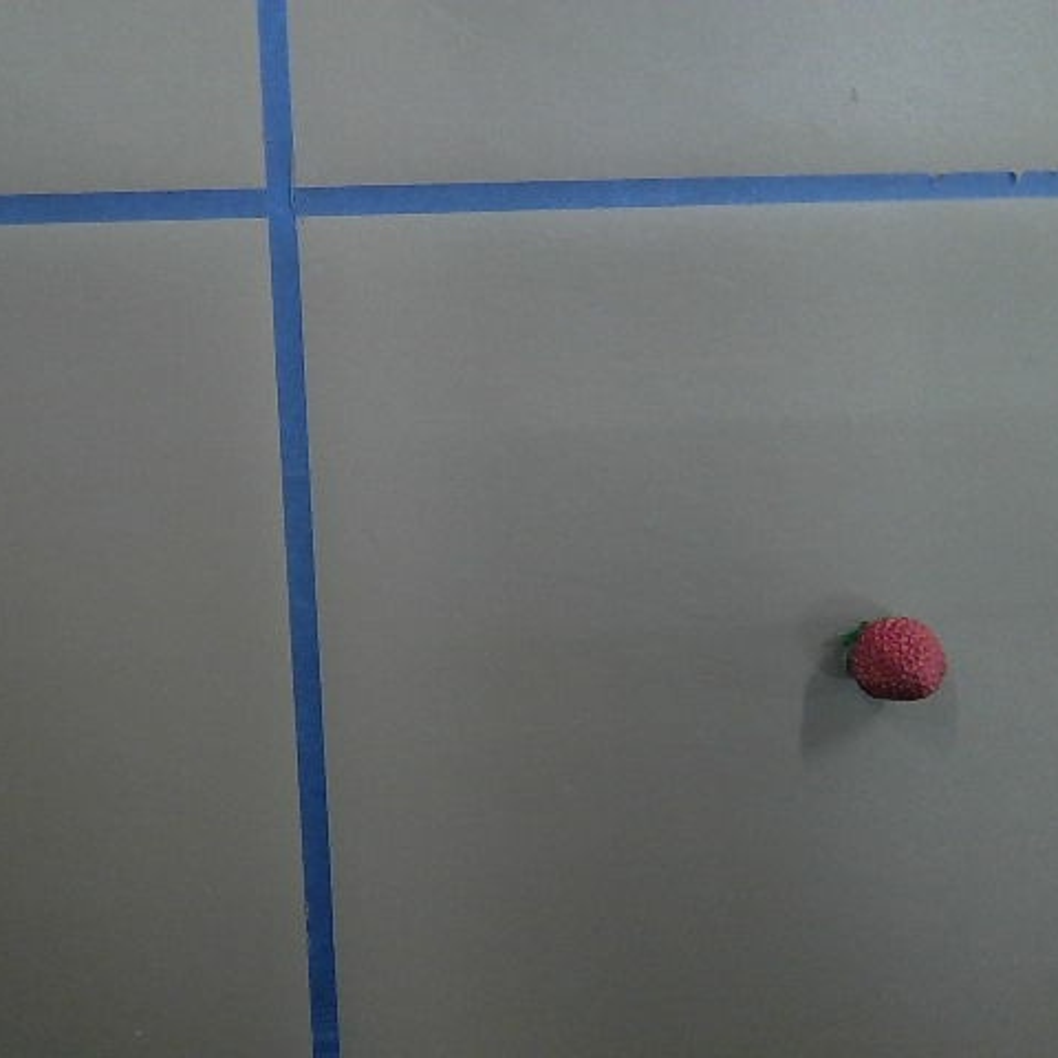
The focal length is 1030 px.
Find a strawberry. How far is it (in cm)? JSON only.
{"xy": [895, 662], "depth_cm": 35.2}
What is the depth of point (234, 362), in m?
0.354
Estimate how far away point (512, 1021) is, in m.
0.378
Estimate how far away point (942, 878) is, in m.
0.387
